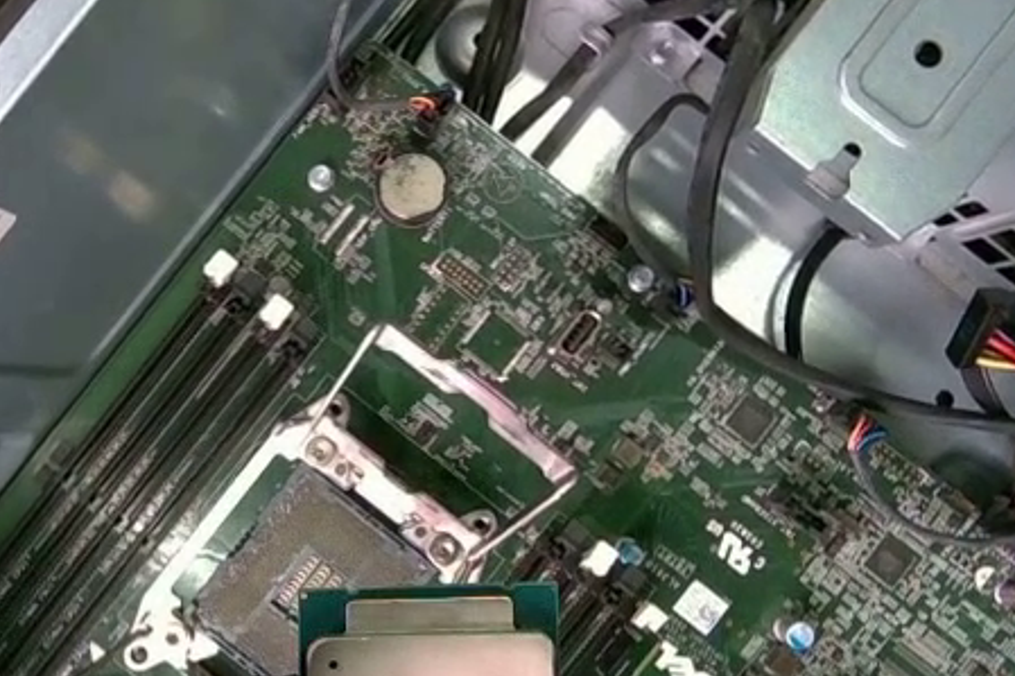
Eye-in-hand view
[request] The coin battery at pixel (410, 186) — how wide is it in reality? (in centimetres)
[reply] 1.9 cm
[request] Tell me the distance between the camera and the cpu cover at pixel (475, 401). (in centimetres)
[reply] 26.8 cm
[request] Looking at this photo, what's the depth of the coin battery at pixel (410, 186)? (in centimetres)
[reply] 26.6 cm
